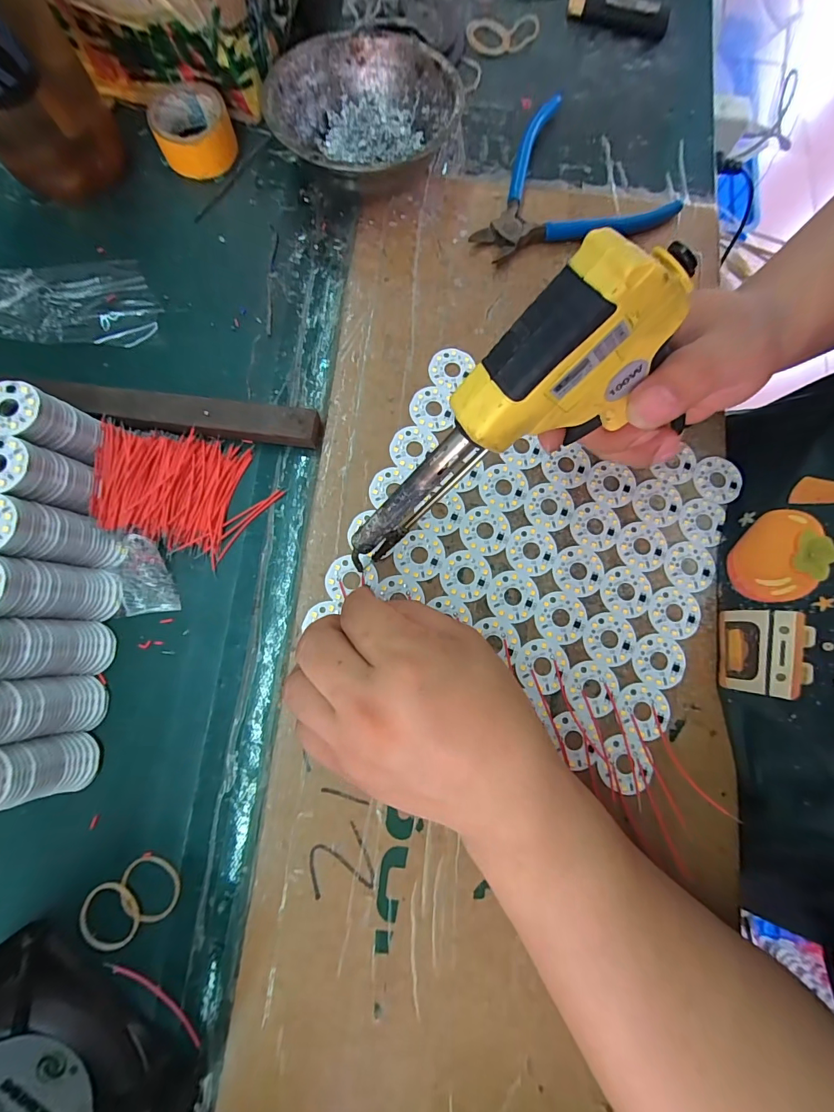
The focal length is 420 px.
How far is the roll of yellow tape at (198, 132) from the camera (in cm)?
29.9
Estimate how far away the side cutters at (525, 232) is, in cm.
30.4
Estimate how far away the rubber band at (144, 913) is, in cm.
22.2
